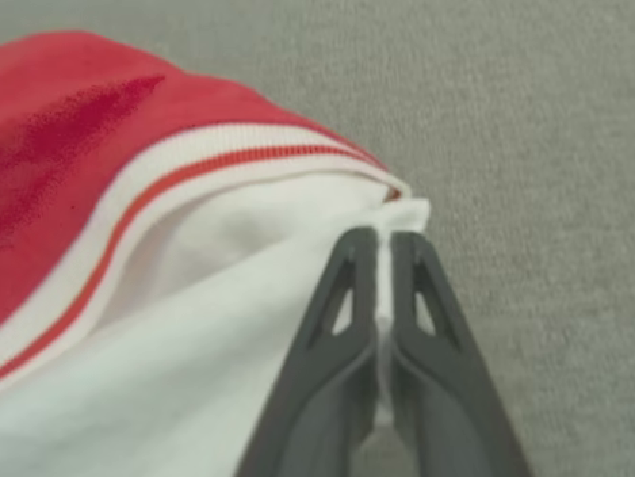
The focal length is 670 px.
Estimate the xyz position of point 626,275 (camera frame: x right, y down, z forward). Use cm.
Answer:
(7.3, 0.9, 15.4)

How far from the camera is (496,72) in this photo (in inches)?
8.36

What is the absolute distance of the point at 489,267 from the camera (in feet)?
0.53

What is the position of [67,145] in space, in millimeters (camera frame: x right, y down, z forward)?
(-59, -22, 160)

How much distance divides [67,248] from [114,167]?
0.073 ft

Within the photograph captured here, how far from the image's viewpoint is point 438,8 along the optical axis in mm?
247

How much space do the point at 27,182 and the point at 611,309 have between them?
13.8cm

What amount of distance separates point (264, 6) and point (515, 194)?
0.15 metres

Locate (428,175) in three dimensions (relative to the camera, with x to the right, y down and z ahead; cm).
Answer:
(3.1, -1.8, 18.7)

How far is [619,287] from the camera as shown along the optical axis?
0.500 feet

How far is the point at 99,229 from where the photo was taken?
15.2 centimetres

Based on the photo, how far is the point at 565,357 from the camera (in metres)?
0.14

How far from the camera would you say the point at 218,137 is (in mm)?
144

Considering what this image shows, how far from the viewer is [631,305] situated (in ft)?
0.49

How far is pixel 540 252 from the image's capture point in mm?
163

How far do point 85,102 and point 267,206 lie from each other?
55 mm
